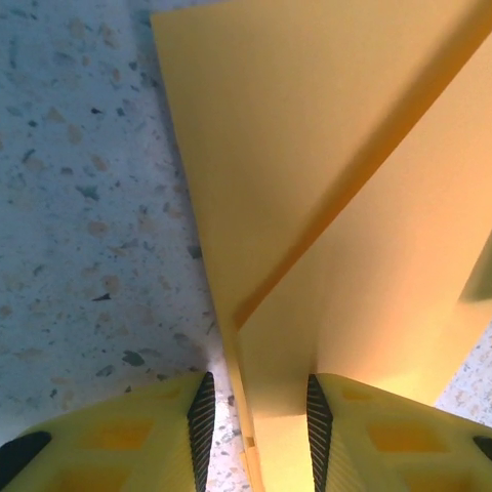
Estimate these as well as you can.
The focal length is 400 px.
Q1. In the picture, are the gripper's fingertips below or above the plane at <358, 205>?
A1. below

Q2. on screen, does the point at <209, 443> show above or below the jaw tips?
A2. below

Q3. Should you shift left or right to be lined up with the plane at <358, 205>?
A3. right

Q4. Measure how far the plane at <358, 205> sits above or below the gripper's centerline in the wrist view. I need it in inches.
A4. 1.7 in up

